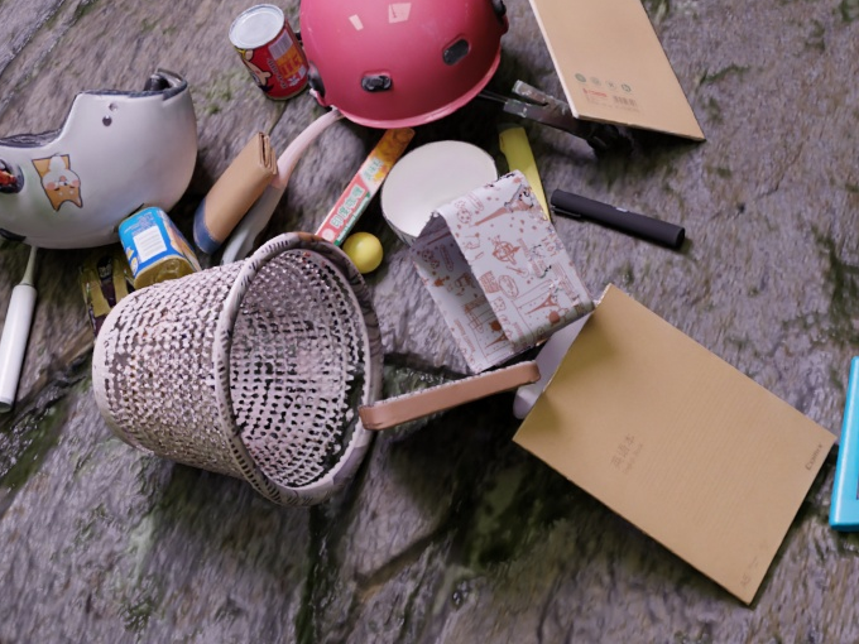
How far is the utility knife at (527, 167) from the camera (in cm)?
112.5
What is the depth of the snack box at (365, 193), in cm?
115.6
